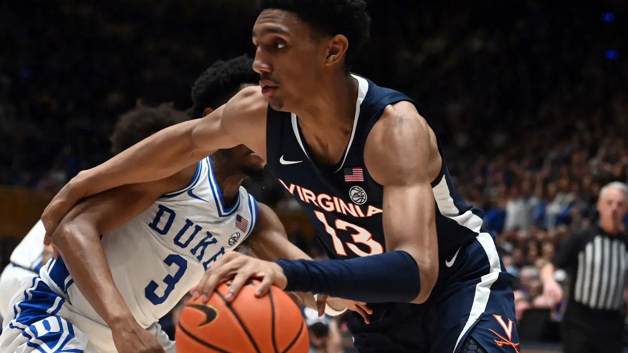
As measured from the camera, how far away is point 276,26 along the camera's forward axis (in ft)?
8.21

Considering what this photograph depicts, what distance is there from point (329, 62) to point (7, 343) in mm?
1613

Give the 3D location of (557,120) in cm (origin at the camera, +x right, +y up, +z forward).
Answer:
(510, 116, 1756)

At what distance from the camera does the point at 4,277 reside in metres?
5.93

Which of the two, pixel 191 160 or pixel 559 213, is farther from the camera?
pixel 559 213

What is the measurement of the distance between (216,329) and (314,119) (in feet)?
2.68

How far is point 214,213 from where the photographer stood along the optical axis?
3441mm

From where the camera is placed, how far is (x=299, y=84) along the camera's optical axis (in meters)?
2.57

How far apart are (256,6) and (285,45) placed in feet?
0.91

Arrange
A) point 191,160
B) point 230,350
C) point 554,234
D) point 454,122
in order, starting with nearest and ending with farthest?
point 230,350 < point 191,160 < point 554,234 < point 454,122

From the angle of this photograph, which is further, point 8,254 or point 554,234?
point 8,254

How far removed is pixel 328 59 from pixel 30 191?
50.3 ft

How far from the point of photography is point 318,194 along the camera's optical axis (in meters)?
2.75

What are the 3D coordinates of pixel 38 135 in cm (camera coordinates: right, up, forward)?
(-623, 93, 1869)

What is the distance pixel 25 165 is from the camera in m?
17.9

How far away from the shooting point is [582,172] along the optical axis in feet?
42.8

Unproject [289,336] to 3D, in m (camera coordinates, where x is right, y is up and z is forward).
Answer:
(-0.07, -0.44, 2.27)

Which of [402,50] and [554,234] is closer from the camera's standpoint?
[554,234]

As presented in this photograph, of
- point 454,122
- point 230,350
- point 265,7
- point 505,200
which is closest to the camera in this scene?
point 230,350

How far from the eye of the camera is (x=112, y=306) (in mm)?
2813

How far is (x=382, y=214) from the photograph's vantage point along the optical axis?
255cm

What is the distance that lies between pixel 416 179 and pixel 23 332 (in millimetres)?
1598

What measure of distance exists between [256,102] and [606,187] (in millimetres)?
4670
